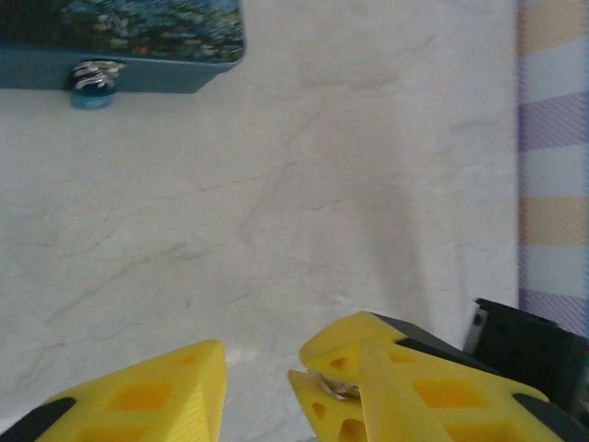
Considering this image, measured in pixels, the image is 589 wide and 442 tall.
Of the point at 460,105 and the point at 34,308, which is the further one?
the point at 460,105

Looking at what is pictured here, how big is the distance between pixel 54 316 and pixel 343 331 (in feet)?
0.667

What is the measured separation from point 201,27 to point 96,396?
214 millimetres

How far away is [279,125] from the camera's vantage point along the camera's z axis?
340 millimetres

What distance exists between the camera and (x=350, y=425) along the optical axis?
0.132 meters

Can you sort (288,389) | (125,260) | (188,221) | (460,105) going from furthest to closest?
(460,105), (288,389), (188,221), (125,260)

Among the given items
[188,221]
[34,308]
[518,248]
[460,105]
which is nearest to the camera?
[34,308]

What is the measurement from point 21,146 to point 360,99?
0.316 metres

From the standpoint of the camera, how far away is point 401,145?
0.443 metres

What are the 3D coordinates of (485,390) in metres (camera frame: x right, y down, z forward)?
(0.035, 0.030, 0.064)

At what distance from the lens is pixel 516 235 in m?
0.629

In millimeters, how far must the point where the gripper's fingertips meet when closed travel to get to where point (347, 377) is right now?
48

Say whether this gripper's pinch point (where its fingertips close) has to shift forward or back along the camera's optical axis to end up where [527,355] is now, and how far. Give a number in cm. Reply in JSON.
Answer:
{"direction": "forward", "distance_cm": 4.8}

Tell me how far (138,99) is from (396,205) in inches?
11.99

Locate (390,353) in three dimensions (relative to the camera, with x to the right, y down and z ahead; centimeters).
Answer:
(2.3, 2.9, 8.1)

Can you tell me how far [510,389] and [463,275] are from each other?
1.687 ft

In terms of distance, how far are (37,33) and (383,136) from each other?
0.343 metres

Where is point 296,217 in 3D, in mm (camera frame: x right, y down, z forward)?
(7, -4, 353)

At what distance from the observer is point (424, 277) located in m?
0.474

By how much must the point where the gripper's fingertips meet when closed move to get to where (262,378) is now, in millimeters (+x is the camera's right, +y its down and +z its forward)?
(-25, 110, 242)

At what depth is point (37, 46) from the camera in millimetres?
171

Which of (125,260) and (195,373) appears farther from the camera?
(125,260)

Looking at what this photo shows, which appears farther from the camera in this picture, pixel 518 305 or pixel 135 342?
pixel 518 305

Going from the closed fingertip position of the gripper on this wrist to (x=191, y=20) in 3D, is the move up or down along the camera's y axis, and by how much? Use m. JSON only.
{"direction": "up", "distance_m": 0.155}

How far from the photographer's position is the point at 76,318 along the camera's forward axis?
247mm

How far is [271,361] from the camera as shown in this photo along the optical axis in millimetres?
339

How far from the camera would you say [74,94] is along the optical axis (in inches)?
8.92
